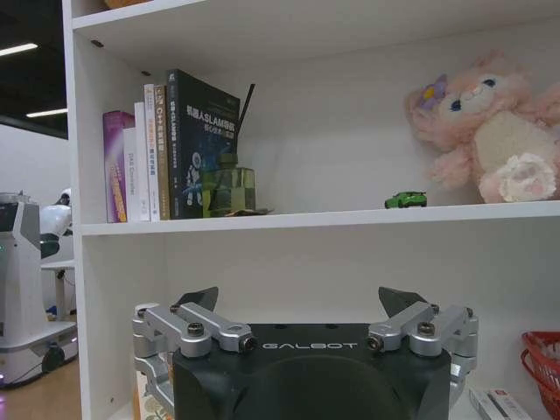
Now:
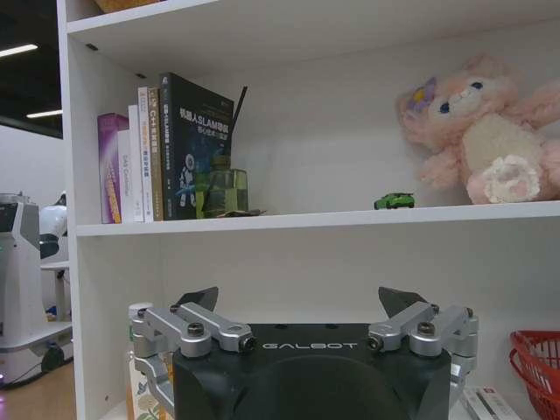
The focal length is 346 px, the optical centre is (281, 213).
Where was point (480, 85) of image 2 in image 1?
[493, 82]
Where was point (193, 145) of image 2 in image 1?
[200, 143]
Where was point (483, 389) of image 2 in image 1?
[494, 391]
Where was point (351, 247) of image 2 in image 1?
[359, 246]
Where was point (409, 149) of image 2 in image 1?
[418, 147]
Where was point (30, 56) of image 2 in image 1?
[30, 55]
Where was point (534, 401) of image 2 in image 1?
[547, 402]
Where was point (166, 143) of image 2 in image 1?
[173, 141]
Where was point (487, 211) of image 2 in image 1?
[501, 210]
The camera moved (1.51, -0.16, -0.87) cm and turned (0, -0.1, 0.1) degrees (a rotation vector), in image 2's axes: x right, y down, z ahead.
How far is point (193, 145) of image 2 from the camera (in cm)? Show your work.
Same point in image 1: (200, 143)
Lens distortion: small
With the camera's turn undone = (200, 143) rotated by (0, 0.1, -0.1) degrees = (201, 143)
Disparity in x = 201 - 193 = 8 px, too small to triangulate
Depth by eye ≈ 65.2 cm
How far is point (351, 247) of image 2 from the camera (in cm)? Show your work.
Same point in image 1: (359, 246)
Lens distortion: small
With the camera's turn undone = (359, 246) rotated by (0, 0.1, -0.1) degrees = (360, 246)
Disparity in x = 360 - 351 = 9 px, too small to triangulate
Depth by eye ≈ 70.4 cm
